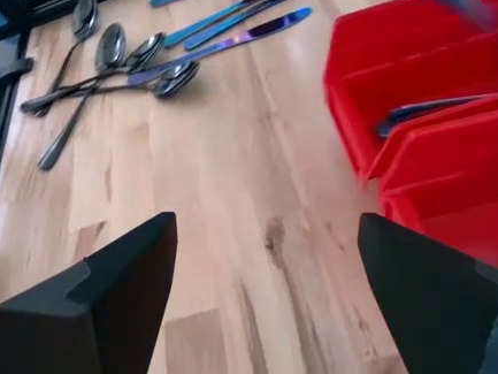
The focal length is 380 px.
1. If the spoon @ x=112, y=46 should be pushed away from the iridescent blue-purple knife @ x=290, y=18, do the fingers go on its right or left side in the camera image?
right
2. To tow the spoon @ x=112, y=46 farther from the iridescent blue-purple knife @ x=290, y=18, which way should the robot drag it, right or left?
left
